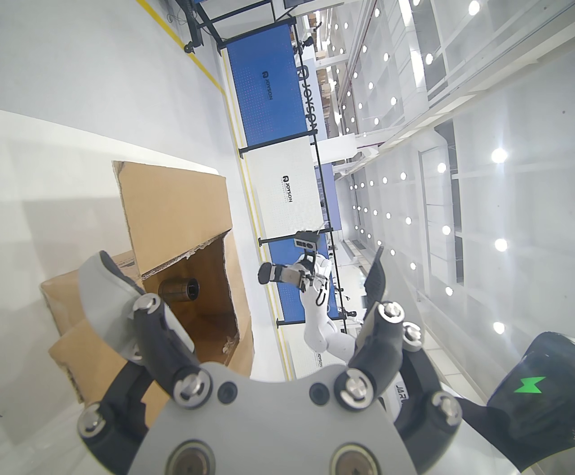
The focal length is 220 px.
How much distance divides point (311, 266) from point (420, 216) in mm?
5879

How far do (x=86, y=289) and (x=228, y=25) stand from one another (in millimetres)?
3795

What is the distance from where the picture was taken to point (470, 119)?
3.629 meters

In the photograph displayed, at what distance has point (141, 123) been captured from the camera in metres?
1.343

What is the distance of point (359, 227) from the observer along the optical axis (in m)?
7.260

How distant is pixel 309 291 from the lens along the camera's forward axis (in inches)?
24.35

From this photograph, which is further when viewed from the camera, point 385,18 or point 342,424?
point 385,18

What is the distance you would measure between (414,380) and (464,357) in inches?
250.30

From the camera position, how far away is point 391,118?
17.427 ft

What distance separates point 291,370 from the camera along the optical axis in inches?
143.20

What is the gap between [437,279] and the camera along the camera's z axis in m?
5.103

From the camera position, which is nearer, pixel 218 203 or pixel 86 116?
pixel 218 203

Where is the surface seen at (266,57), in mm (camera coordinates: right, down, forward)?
(-117, -2533, 2856)

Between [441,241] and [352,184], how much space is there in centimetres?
320.2

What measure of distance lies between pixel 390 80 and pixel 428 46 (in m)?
1.246

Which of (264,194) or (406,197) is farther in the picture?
(406,197)

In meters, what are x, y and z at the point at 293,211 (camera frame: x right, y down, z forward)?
(0.280, -0.448, 3.209)

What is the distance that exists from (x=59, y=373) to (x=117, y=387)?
11.34 inches

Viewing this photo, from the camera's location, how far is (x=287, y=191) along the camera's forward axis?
315.9cm

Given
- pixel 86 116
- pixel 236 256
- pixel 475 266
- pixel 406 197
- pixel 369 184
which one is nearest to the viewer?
pixel 236 256

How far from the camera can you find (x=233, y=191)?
9.145 feet

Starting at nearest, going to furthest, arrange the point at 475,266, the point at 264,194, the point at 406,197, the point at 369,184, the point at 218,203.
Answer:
the point at 218,203 → the point at 264,194 → the point at 475,266 → the point at 406,197 → the point at 369,184

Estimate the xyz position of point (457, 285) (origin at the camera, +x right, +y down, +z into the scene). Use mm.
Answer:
(3990, 961, 4522)
